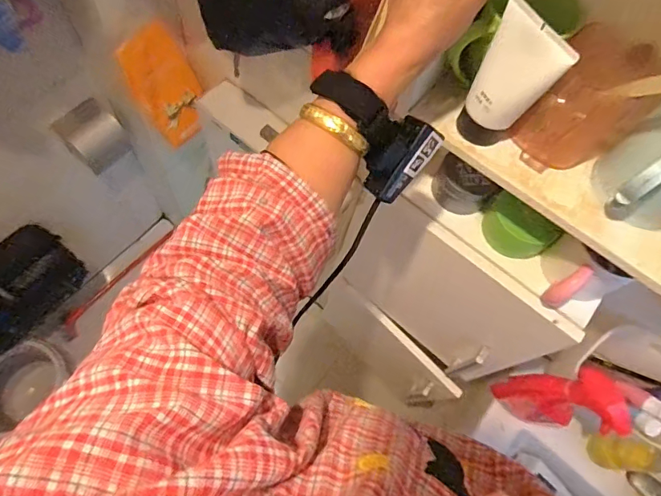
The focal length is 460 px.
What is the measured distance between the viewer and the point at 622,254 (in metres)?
0.418

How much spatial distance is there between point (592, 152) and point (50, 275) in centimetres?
142.5

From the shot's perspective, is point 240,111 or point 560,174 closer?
point 560,174

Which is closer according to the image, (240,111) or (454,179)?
(454,179)

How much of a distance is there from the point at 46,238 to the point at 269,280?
4.074ft

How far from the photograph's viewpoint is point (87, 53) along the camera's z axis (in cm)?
95.4

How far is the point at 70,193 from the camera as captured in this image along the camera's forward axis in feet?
4.020

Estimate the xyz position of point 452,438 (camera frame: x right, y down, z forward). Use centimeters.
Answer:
(8.7, 13.7, 35.4)

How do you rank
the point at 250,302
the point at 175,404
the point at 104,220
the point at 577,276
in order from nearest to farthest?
the point at 175,404, the point at 250,302, the point at 577,276, the point at 104,220

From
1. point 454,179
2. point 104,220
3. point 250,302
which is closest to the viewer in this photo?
point 250,302

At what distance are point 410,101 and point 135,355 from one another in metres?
0.350

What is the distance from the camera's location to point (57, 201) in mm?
1216

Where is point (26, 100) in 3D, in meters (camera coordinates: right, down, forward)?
(-0.671, -0.325, 0.931)

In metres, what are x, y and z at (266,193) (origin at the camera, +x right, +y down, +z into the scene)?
(-0.044, -0.038, 0.303)

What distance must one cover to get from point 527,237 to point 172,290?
42.3 cm

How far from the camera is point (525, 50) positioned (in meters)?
0.357

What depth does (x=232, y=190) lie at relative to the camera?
0.306 m

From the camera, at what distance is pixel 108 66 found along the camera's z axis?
102.1 cm

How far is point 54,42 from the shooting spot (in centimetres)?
87.5

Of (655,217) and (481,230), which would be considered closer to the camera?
(655,217)

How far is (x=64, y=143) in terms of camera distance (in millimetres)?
1099

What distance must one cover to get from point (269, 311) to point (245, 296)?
25mm

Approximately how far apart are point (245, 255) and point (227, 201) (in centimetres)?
3.9
